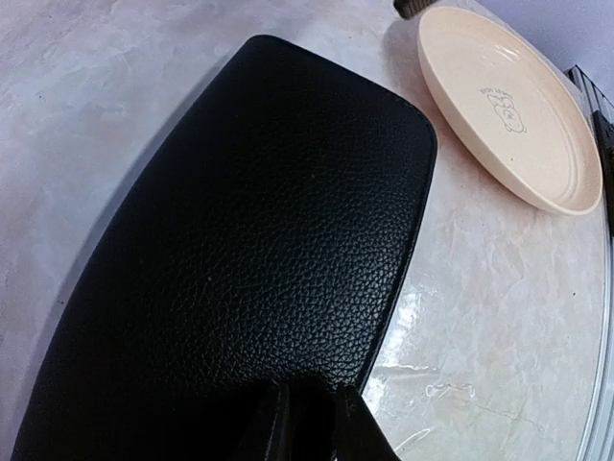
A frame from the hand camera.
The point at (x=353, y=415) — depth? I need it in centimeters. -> The camera is 7.3 cm from the point at (x=353, y=415).
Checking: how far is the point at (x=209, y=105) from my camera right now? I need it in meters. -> Roughly 0.123 m.
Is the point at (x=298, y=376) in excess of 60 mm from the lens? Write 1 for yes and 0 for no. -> 1
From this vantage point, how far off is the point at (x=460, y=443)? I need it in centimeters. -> Depth: 13.5 cm.
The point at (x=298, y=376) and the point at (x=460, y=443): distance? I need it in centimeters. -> My estimate is 10.7 cm.
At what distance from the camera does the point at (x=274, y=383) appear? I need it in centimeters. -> 9.5 cm from the camera.
